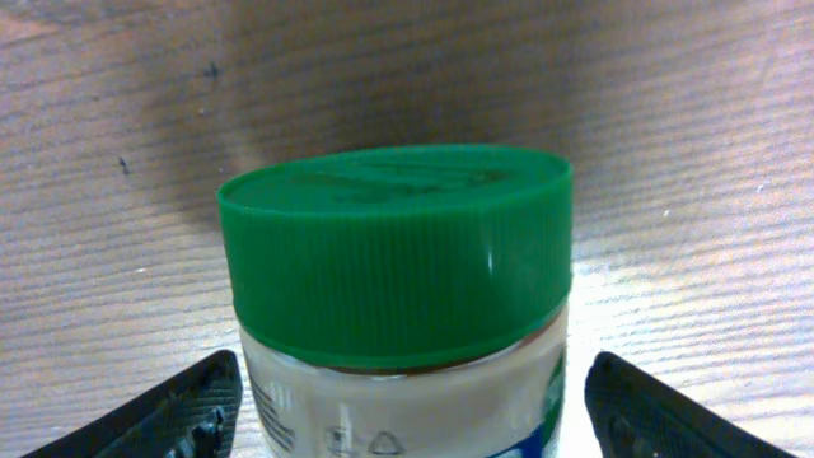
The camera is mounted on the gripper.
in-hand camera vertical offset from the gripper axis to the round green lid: Up 4.1 centimetres
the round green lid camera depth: 6.6 centimetres
